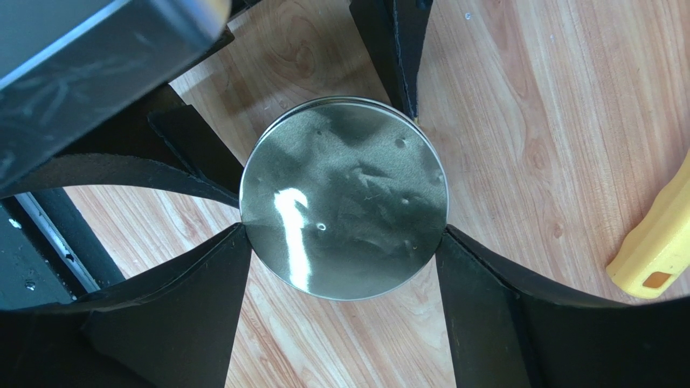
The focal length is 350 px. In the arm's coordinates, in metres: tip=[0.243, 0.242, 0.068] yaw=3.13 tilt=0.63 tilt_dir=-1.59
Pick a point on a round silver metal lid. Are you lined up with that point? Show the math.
Round silver metal lid: at (343, 187)
Going straight down, the gripper lands at: (339, 232)
Error right in the picture ~ 0.002 m
Error up in the picture ~ 0.023 m
Picture right, in the arm's axes = (cos(yaw), sin(yaw)) = (cos(3.13), sin(3.13)) = (-1.000, 0.012)
Picture up, in the arm's axes = (-sin(yaw), cos(yaw)) = (-0.012, -1.000)
Move = error right * picture right + error up * picture up = 0.002 * (-1.000, 0.012) + 0.023 * (-0.012, -1.000) = (-0.002, -0.023) m
Goal = tip + move = (0.243, 0.242) + (-0.002, -0.023) = (0.241, 0.219) m
Length of the move = sqrt((-0.002)**2 + (-0.023)**2) = 0.023 m
Lined up (within 0.02 m)? 0.023 >= 0.02, so no
